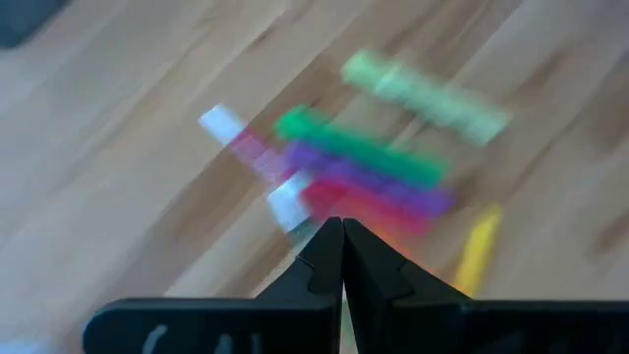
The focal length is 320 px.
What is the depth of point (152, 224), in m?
0.226
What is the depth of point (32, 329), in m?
0.216
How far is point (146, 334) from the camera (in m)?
0.035
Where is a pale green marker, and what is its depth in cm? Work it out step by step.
Pixel: (396, 83)
Opposite edges: (349, 60), (499, 132)
Span in pixels = √((499 − 349)² + (132 − 60)²) = 166 px
Real span ≈ 12.6 cm
Depth = focal length × real span / span in pixels = 320 × 12.6 / 166 = 24.3 cm
